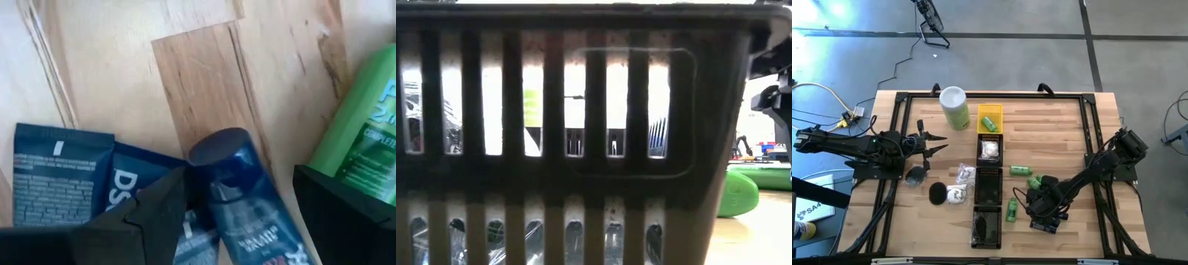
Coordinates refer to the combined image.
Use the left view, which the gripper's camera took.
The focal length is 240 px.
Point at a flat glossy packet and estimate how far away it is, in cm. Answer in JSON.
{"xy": [60, 173], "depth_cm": 10.6}
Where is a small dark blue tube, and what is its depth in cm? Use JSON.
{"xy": [239, 192], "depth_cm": 9.7}
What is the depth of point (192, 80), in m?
0.112
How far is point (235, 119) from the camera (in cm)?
11.7
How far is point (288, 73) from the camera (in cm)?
11.4
